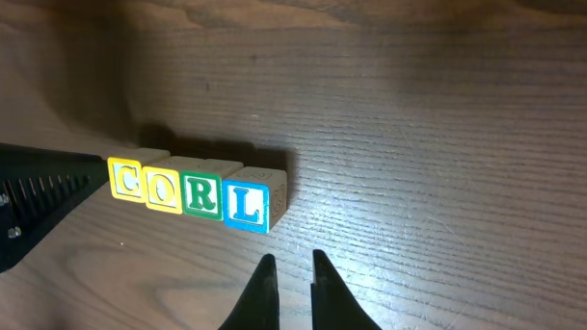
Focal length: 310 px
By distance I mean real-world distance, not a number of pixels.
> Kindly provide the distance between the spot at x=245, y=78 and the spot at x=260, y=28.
31 millimeters
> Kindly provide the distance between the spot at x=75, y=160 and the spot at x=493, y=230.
257 millimeters
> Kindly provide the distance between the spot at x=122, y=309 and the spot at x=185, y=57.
246 millimeters
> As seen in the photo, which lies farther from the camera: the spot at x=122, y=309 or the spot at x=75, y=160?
The spot at x=122, y=309
